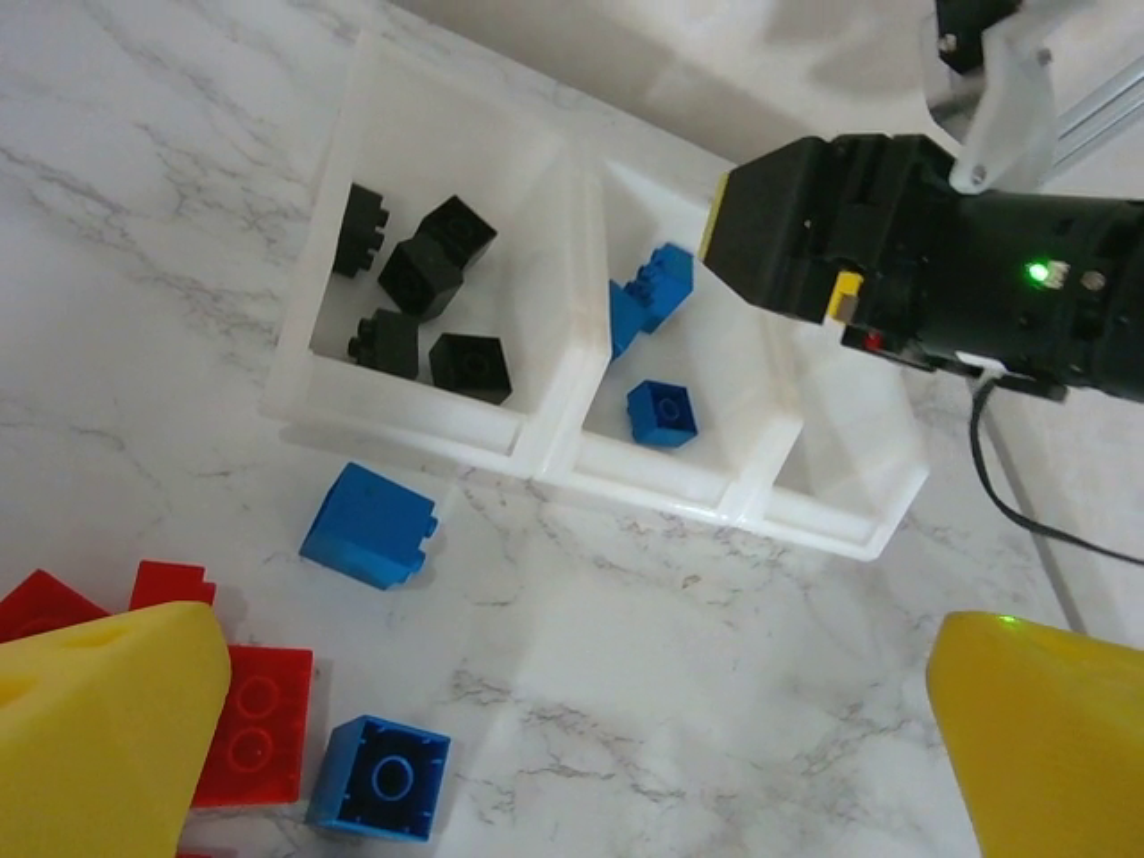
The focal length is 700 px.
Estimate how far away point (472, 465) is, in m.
0.341
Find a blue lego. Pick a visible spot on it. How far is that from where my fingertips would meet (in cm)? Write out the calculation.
Where the fingertips would meet: at (576, 644), depth ≈ 9.5 cm
Blue lego: at (383, 767), depth ≈ 22.6 cm
Forward = object depth − fingertip depth = 22.6 − 9.5 = 13.1 cm
Right of the fingertips ≈ -6.2 cm
Down from the fingertips ≈ 8.1 cm
Total distance = √(forward² + right² + down²) = √(13.1² + (-6.2)² + 8.1²) = 16.6 cm
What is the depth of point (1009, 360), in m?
0.213
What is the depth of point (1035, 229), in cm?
20.4
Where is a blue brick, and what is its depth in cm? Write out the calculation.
Pixel: (662, 412)
Opposite edges: (632, 420), (691, 408)
Apparent span = √((691 − 632)² + (420 − 408)²) = 60 px
Physical span ≈ 3.6 cm
Distance = focal length × physical span / apparent span = 700 × 3.6 / 60 = 42.0 cm
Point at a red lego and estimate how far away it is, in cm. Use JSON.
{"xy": [252, 767], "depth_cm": 22.1}
